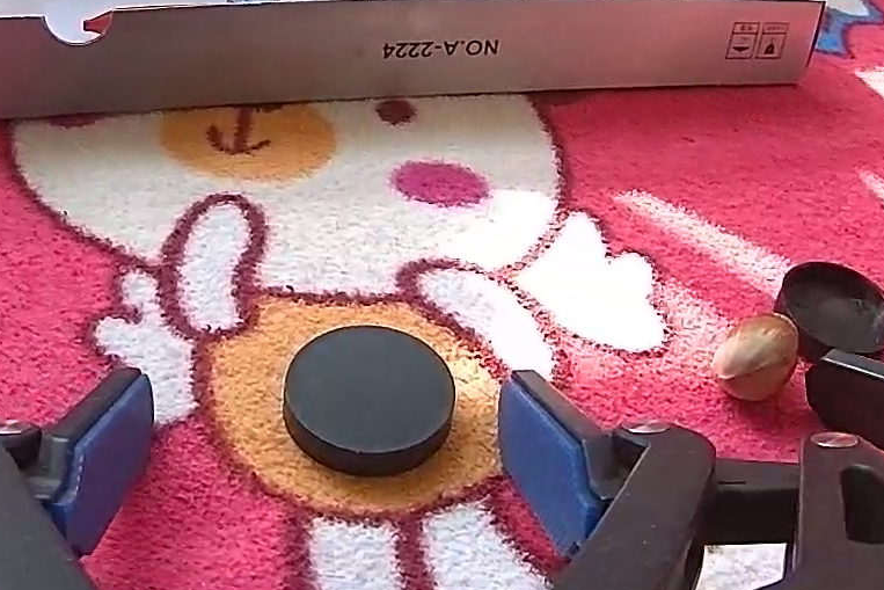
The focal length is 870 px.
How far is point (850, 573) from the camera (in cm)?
6.1
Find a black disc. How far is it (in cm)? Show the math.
Pixel: (371, 395)
Edges: (283, 401), (454, 401)
Span in the image = 454 - 283 = 171 px
Real span: about 3.3 cm
Distance = focal length * real span / span in the image = 870 * 3.3 / 171 = 16.8 cm
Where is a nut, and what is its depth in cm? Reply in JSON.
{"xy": [757, 358], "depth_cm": 16.3}
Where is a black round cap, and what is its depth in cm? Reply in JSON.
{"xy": [834, 306], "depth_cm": 18.8}
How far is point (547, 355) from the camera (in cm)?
18.0
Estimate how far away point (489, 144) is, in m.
0.252
